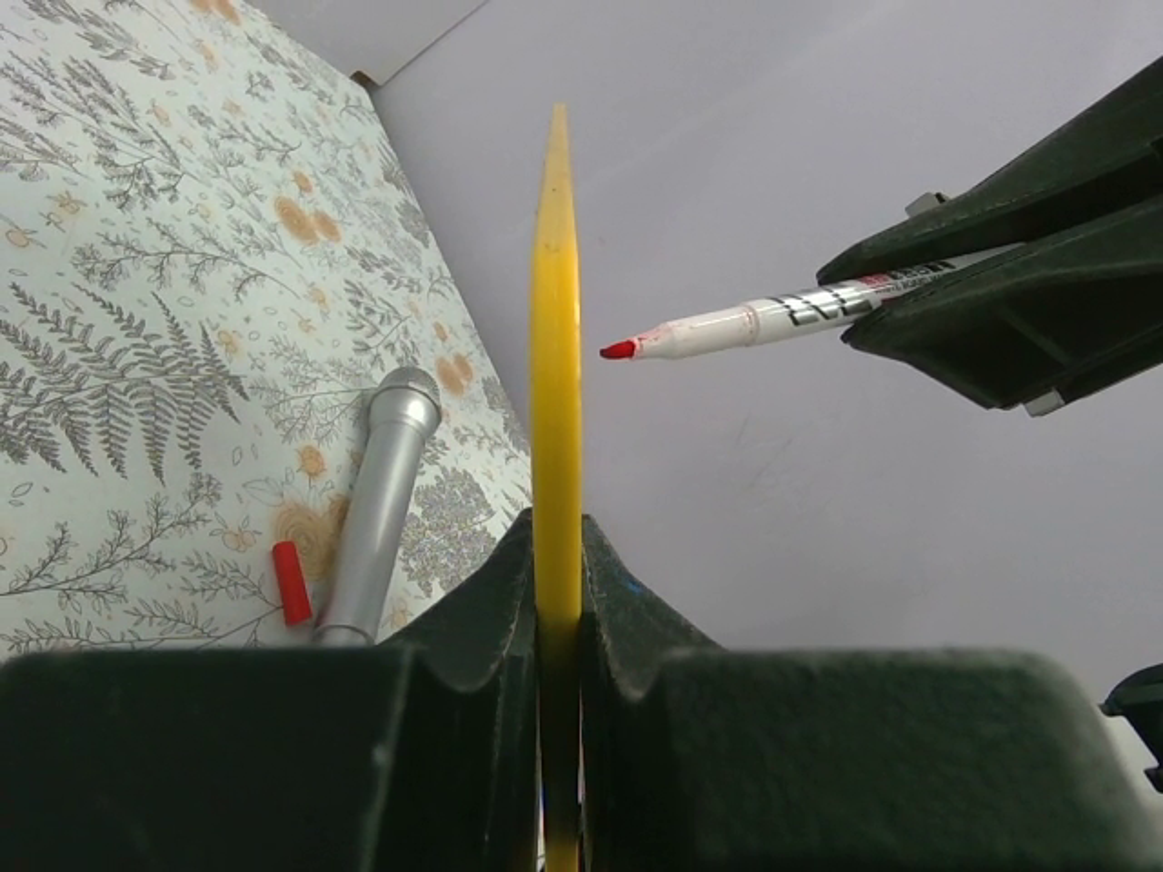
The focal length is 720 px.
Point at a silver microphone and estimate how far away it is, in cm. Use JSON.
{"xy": [406, 400], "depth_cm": 46.6}
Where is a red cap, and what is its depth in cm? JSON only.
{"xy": [293, 589], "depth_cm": 34.8}
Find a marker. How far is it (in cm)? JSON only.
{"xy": [769, 318], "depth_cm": 15.3}
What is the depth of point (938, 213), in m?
0.17
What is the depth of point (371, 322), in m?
0.56
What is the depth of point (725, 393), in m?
0.72
